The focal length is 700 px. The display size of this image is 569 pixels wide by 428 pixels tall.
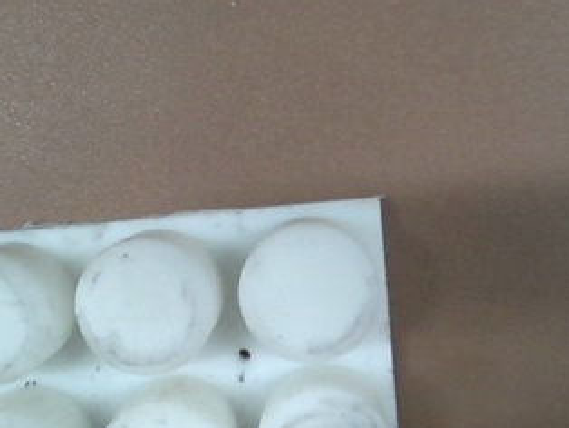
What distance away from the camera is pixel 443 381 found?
0.495ft

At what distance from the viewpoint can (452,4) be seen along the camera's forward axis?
0.146m

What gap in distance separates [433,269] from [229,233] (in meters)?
0.044

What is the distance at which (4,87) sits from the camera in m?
0.152

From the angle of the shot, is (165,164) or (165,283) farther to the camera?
(165,164)

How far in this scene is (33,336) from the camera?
13.6 cm

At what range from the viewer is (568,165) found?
147mm

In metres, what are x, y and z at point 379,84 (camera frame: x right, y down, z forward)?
(0.020, -0.027, 0.148)

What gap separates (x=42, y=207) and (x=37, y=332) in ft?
0.098

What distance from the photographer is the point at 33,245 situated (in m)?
0.150

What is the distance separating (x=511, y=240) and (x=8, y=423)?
0.110 m

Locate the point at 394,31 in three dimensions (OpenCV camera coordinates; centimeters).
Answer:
(2.3, -3.8, 14.7)

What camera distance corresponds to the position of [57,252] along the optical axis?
5.87 inches

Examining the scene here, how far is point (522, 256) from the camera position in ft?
0.487

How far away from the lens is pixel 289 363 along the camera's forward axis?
14.1 centimetres

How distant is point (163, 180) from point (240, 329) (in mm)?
36

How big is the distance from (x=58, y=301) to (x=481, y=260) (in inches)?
3.45

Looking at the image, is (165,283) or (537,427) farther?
(537,427)

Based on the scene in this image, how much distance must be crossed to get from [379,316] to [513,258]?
0.033m

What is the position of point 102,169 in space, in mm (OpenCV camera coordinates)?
(-39, -9, 152)
